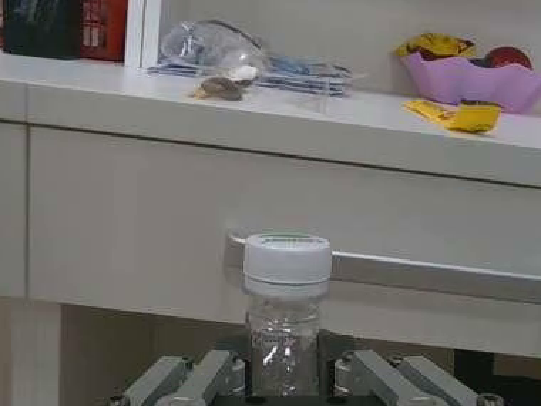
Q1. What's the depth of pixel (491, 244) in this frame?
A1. 371 mm.

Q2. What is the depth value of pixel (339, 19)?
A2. 823 mm.

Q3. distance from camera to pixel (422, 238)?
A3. 367 mm.

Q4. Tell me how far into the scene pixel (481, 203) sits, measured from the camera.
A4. 365 mm.

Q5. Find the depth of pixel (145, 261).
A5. 361 mm.

